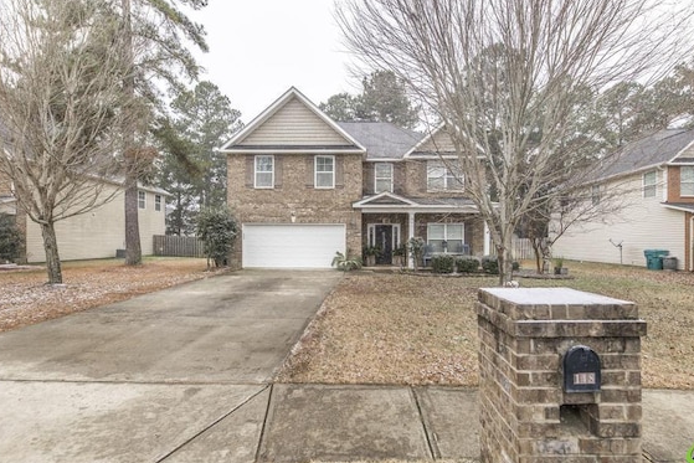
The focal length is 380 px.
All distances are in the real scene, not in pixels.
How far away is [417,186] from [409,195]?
54cm

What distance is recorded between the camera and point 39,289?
9.96 meters

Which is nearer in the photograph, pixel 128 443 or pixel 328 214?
pixel 128 443

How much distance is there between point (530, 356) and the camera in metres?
1.73

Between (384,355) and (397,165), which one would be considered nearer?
(384,355)

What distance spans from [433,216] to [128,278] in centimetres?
1150

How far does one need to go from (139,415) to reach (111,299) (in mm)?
6417

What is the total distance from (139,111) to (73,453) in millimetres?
10997

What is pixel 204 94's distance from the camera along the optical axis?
3653cm

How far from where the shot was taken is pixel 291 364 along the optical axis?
4266mm

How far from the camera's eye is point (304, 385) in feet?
12.1

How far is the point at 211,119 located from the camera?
1444 inches

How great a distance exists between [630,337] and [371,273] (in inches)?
488

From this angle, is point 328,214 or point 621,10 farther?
point 328,214

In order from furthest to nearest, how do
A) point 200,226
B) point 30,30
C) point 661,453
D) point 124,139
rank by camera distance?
point 200,226
point 124,139
point 30,30
point 661,453

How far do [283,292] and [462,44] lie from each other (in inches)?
265

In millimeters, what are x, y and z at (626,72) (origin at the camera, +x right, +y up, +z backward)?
(4657, 2642, -6103)

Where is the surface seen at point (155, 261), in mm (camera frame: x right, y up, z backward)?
(-10134, -1604, -20497)

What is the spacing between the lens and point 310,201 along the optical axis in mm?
15612

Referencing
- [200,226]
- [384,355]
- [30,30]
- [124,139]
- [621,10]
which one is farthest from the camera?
[200,226]

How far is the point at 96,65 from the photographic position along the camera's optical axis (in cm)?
979

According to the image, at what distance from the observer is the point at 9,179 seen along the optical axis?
10.4 metres

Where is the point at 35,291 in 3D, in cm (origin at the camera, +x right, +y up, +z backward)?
(-777, -150, -976)
